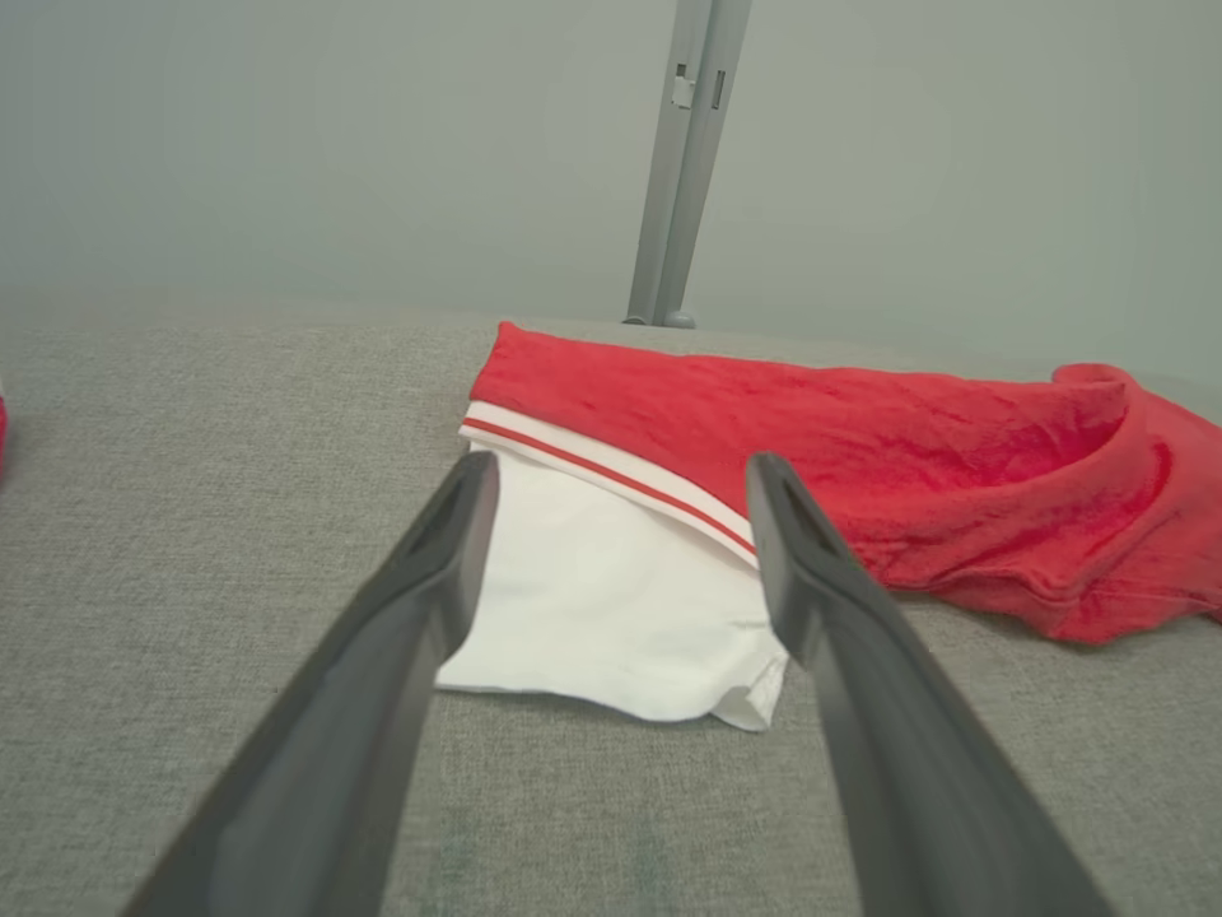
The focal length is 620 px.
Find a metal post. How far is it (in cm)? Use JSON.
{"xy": [681, 154], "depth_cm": 65.3}
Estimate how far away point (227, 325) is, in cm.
34.7
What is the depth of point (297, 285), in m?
0.674
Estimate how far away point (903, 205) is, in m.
0.714
